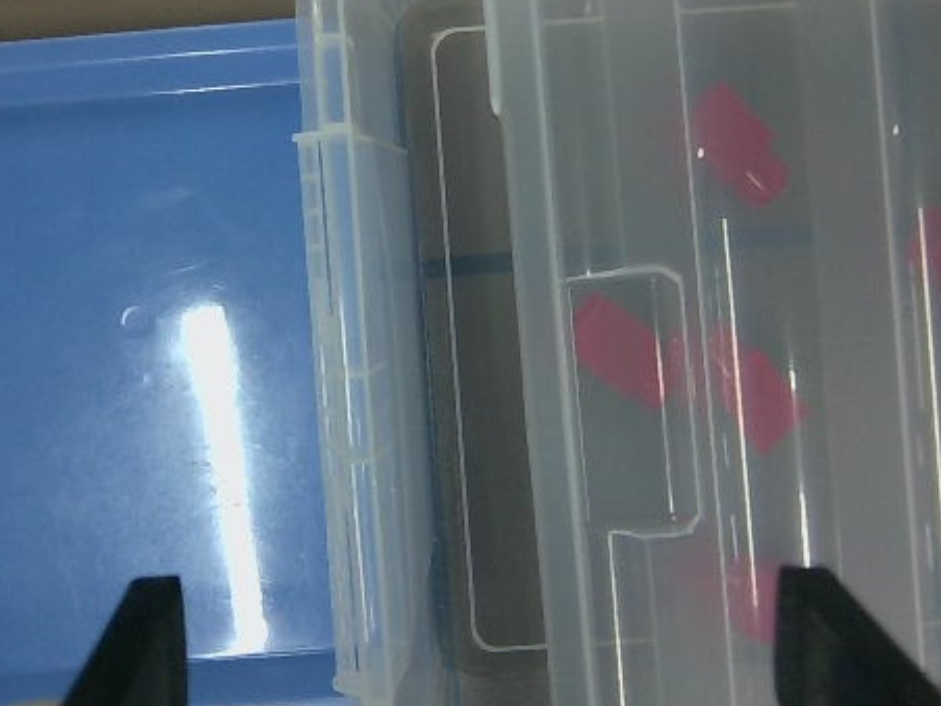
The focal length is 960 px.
The blue tray near column 71, row 250 sits 37.0 centimetres from the gripper's fingertips.
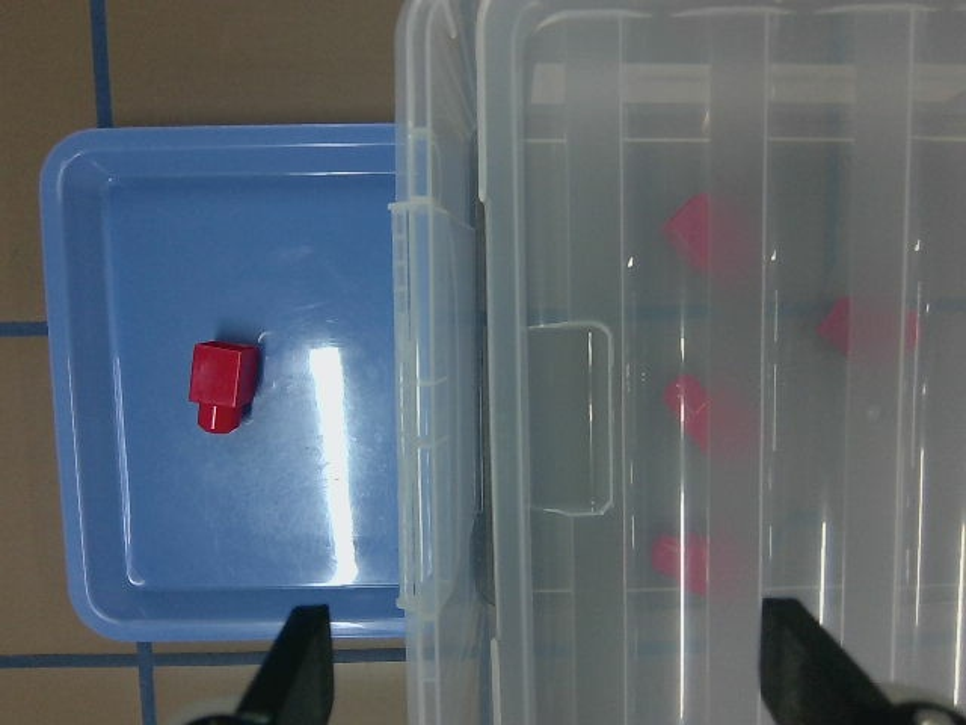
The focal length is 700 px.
The blue tray near column 189, row 234 sits 39.8 centimetres from the gripper's fingertips.
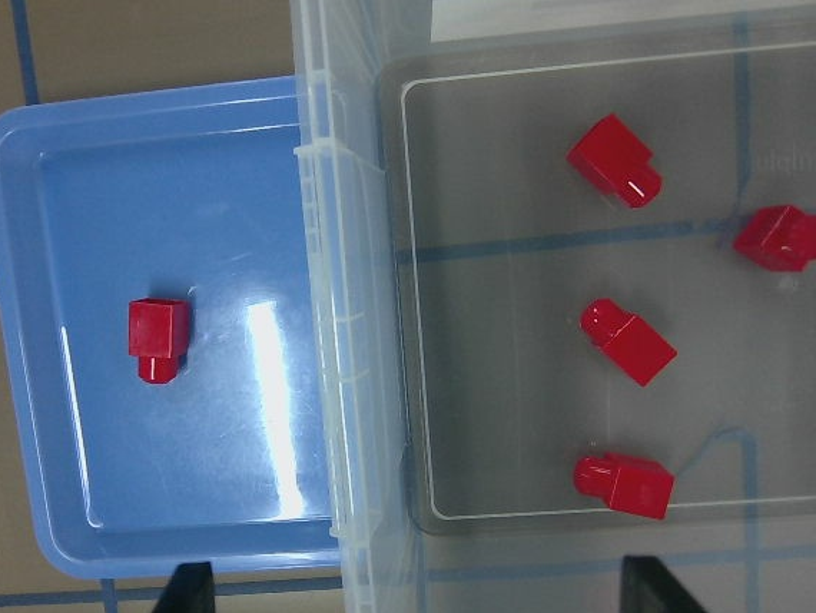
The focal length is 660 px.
The box near column 461, row 247 sits 32.3 centimetres from the gripper's fingertips.
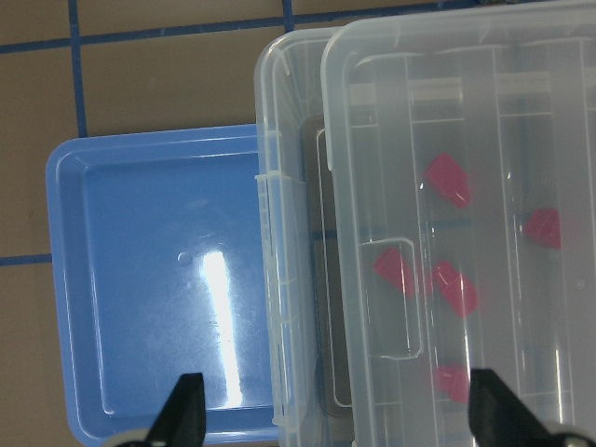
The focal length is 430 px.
The blue tray near column 155, row 230 sits 36.8 centimetres from the gripper's fingertips.
